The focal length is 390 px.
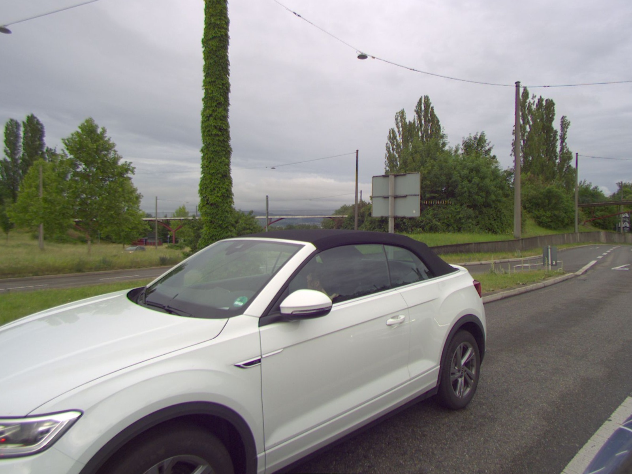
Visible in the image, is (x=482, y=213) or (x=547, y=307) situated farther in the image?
(x=482, y=213)

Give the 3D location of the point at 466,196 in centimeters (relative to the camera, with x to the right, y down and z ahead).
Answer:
(1247, -320, 3249)

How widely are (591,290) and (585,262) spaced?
12934 mm

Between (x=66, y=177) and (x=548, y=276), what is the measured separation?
32199 mm

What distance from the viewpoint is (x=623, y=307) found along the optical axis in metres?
8.20

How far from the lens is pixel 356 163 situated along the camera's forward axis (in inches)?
1677

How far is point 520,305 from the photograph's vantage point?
8476mm

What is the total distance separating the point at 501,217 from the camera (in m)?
32.8

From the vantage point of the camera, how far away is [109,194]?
1161 inches

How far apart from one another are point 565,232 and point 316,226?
4937 centimetres

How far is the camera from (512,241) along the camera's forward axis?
26.5m

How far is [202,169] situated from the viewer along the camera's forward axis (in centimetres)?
1431

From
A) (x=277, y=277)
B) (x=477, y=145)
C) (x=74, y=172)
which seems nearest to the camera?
(x=277, y=277)

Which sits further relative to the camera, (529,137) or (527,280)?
(529,137)

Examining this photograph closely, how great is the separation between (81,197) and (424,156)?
29755mm

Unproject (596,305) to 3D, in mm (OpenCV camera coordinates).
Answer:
(5915, 1401, 8273)

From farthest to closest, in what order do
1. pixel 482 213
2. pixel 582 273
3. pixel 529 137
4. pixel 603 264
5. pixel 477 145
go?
pixel 529 137 > pixel 477 145 > pixel 482 213 > pixel 603 264 > pixel 582 273

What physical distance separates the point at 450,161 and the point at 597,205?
5753cm

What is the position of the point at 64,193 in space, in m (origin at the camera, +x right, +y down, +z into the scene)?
(-17.97, -2.97, 28.01)

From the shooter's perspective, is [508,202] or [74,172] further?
[508,202]

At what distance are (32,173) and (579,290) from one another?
5978 centimetres

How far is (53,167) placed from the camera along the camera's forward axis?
91.3 feet

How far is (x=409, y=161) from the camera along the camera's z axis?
34452 millimetres
